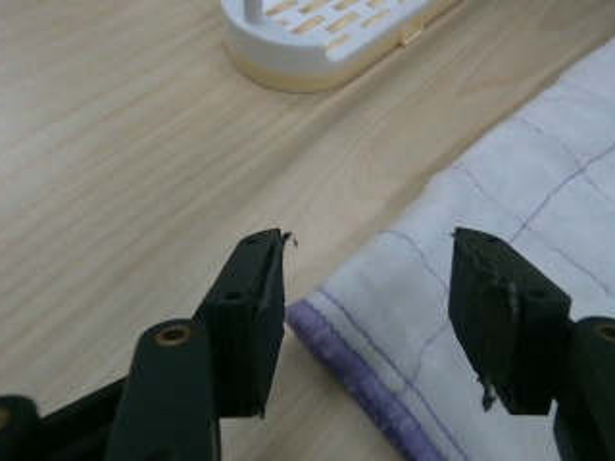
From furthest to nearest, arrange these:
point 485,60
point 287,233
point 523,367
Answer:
1. point 485,60
2. point 287,233
3. point 523,367

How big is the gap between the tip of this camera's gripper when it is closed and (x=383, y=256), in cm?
3.7

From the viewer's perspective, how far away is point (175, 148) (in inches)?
6.76

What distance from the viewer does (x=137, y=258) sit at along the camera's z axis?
0.148 meters

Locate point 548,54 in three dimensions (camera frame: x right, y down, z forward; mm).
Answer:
(133, -97, 220)

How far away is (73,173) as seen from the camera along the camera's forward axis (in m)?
0.163

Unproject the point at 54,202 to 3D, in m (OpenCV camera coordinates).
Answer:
(-0.091, -0.010, 0.156)

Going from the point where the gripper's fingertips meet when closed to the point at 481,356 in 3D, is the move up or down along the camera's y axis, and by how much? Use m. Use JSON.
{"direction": "down", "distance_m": 0.018}

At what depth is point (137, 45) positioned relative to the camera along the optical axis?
0.200m

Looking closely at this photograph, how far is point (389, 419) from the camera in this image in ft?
0.408

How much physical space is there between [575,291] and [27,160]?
213 mm

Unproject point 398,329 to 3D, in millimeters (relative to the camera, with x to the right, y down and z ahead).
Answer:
(31, 34, 140)

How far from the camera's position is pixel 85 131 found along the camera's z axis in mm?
173

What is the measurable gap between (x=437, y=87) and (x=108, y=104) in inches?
5.87

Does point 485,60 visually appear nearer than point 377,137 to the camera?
No

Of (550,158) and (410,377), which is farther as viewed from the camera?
(550,158)

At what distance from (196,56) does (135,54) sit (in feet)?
0.090

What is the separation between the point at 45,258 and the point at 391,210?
0.406 ft

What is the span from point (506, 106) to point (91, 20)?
20.4cm

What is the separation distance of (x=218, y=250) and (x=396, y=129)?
3.75 inches

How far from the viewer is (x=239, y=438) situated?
0.122 meters

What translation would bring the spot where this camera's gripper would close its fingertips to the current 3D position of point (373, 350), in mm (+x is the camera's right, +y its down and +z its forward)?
(4, 32, 23)

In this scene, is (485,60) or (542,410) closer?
(542,410)

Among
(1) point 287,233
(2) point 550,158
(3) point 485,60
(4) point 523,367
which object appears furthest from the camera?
(3) point 485,60

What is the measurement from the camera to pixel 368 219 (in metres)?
0.161

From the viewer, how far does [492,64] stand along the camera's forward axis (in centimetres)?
21.2

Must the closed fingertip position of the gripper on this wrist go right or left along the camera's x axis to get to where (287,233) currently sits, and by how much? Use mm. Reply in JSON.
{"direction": "left", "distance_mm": 25}
